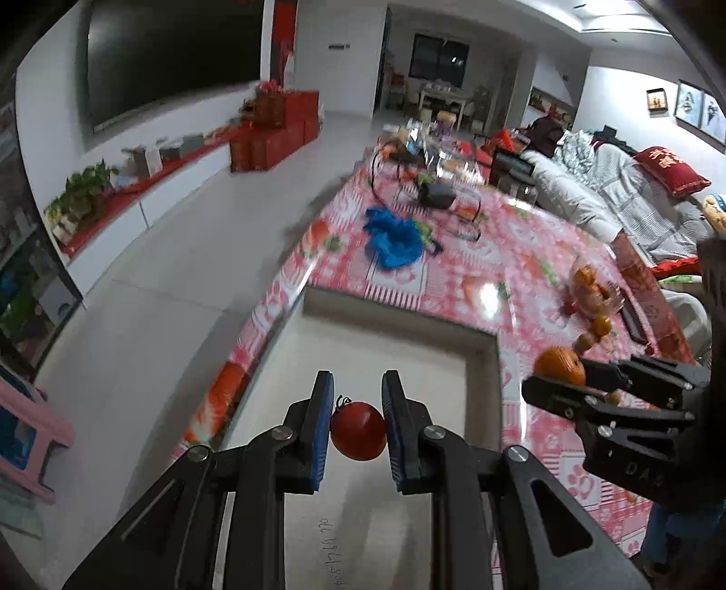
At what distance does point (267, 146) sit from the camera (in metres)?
1.73

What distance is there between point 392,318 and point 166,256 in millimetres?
1313

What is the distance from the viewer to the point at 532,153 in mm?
1874

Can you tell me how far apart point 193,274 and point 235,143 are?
4.082 feet

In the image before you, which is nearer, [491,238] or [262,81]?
[491,238]

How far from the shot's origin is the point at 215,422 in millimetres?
190

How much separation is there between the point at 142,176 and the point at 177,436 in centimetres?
143.1

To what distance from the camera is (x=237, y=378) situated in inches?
8.36

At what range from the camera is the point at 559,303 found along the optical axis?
35.6cm

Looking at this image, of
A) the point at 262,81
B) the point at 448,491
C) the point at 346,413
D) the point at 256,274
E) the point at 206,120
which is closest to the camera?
the point at 448,491

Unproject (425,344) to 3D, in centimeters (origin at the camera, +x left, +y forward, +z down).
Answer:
(-7.3, 27.9, 3.6)

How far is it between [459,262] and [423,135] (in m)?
0.79

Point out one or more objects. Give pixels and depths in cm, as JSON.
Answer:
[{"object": "red tomato", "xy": [359, 429], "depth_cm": 10.1}, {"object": "shallow white tray", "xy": [363, 363], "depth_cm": 25.9}]

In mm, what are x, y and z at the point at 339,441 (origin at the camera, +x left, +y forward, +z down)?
(6, 102, 53)

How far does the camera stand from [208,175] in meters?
1.58

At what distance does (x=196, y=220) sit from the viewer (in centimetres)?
133.7

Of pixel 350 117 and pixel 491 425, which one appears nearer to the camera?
pixel 491 425

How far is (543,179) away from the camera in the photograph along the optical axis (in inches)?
62.34
